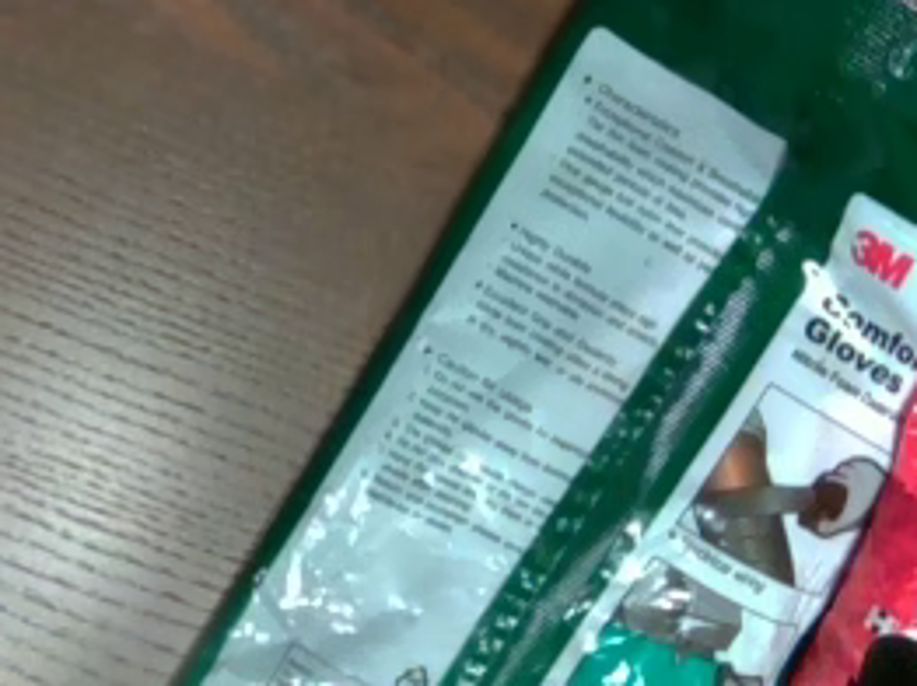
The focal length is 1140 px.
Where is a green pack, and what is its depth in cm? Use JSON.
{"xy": [792, 190], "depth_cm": 25.4}
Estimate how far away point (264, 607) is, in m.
0.274
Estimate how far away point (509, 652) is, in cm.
26.9
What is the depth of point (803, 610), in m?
0.264
